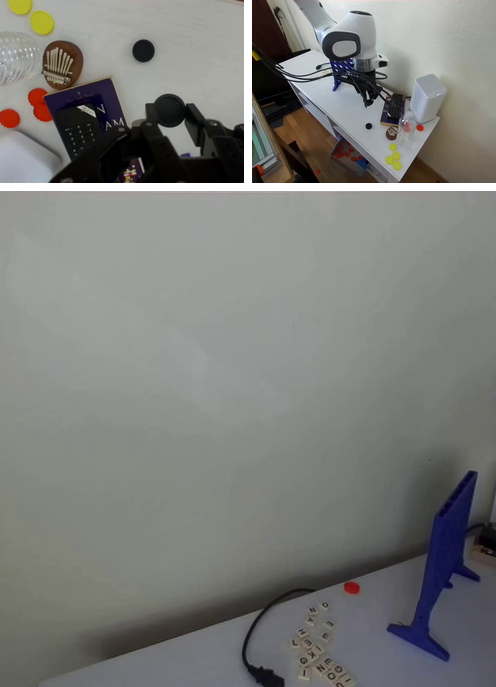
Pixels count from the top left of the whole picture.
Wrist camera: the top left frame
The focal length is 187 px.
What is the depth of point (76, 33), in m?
0.26
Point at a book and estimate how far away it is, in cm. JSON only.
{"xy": [111, 102], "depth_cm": 25.6}
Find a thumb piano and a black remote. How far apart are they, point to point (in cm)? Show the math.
Thumb piano: pixel (75, 58), depth ≈ 25.6 cm
Black remote: pixel (82, 132), depth ≈ 24.5 cm
Offset in the image plane ≈ 9.9 cm
Depth offset = 25.6 − 24.5 = 1.1 cm
Distance = √(offset in the image plane² + depth offset²) = √(9.9² + 1.1²) = 10.0 cm
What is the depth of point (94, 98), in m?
0.26
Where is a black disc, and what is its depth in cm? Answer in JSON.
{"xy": [169, 108], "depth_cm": 16.9}
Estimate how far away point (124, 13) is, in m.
0.25
